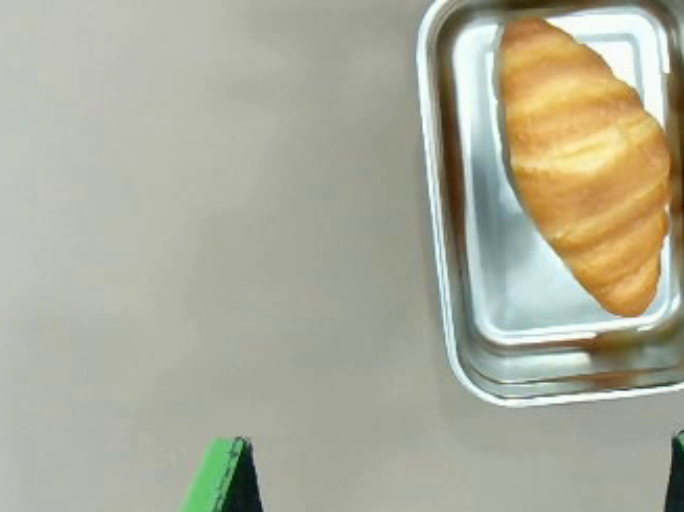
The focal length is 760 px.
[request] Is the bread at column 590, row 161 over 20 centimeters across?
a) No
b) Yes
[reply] a
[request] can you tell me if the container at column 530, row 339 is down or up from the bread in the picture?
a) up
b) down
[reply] b
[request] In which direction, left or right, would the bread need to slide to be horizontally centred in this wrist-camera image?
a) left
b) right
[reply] a
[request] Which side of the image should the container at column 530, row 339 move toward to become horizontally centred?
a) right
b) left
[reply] b
